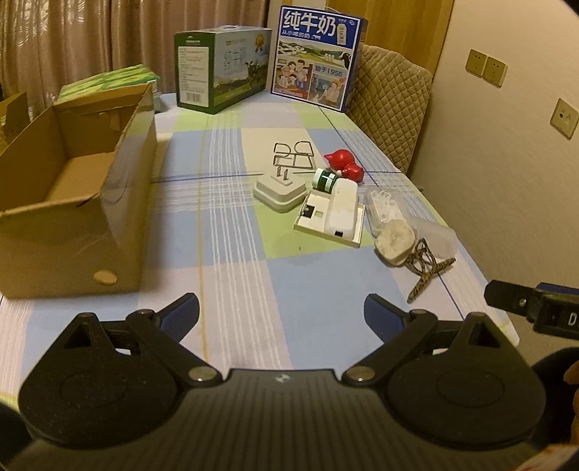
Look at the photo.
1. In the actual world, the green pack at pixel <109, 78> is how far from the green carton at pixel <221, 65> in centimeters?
31.8
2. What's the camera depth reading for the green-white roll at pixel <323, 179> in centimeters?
40.8
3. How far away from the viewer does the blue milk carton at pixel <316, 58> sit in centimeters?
62.1
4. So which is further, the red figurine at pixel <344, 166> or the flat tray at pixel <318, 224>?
red figurine
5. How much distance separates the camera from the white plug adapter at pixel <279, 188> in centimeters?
37.4
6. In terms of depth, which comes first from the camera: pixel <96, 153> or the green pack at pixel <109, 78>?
pixel <96, 153>
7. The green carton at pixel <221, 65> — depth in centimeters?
52.8
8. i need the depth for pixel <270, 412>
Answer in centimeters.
4.7
